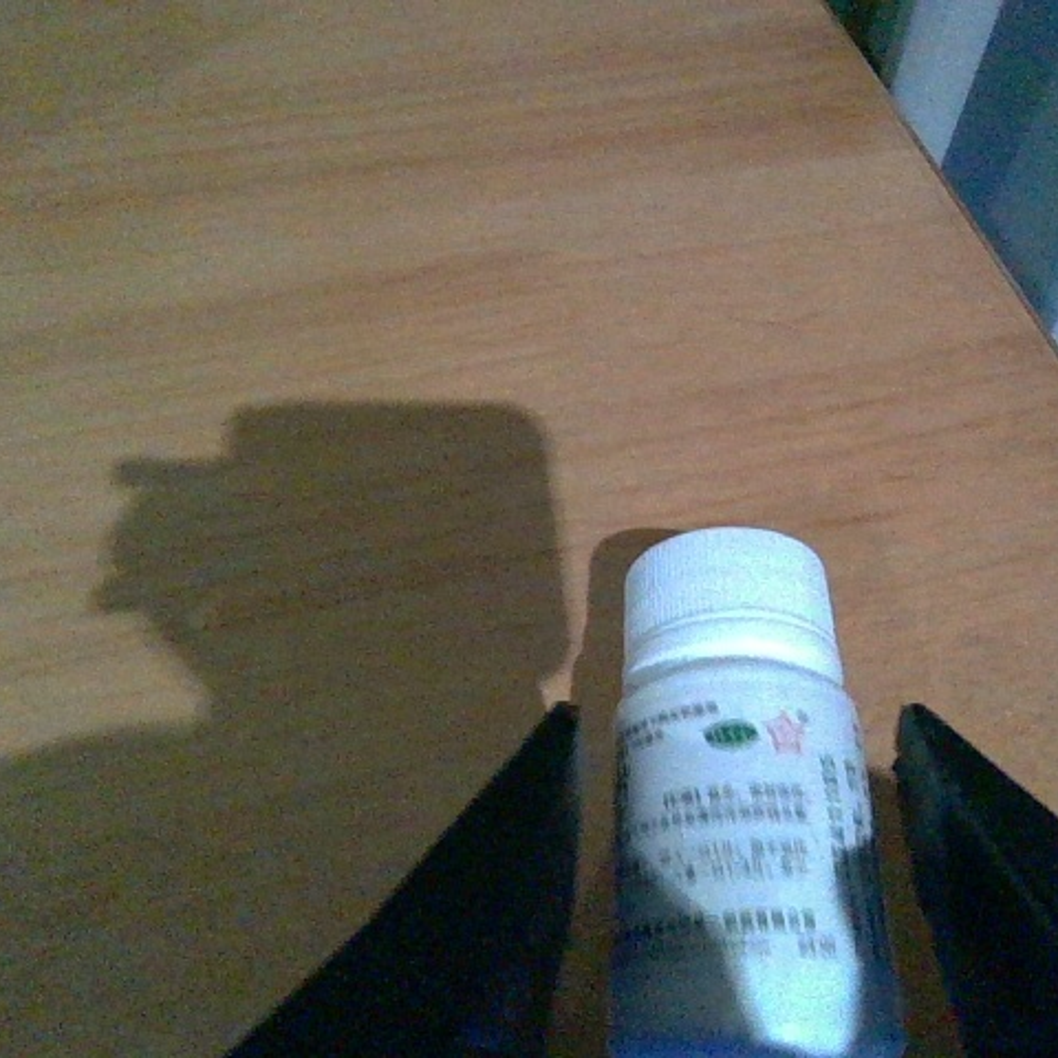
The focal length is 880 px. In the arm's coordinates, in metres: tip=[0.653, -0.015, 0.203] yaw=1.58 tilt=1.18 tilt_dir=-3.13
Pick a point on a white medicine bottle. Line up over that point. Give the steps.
White medicine bottle: pixel (732, 772)
Going straight down, the gripper lands at: (730, 736)
Gap right in the picture ≈ -0.001 m
Gap up in the picture ≈ -0.009 m
Picture right, in the arm's axes = (cos(yaw), sin(yaw)) = (cos(1.58), sin(1.58)) = (-0.009, 1.000)
Picture up, in the arm's axes = (-sin(yaw), cos(yaw)) = (-1.000, -0.009)
Move = gap right × picture right + gap up × picture up = -0.001 × (-0.009, 1.000) + (-0.009) × (-1.000, -0.009) = (0.009, -0.001) m
New position = tip + move = (0.653, -0.015) + (0.009, -0.001) = (0.662, -0.016) m
Length of the move = √(0.009² + (-0.001)²) = 0.009 m
Lined up before the move (within 0.02 m)? 0.009 < 0.02, so yes
